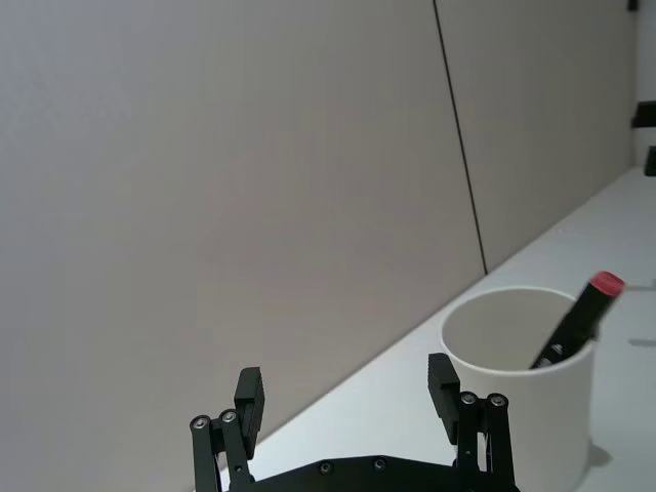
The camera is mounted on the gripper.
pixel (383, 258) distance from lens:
0.420 m
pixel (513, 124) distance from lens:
0.504 m
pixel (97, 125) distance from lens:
0.272 m
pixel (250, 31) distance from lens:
0.319 m
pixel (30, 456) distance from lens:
0.271 m
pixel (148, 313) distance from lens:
0.303 m
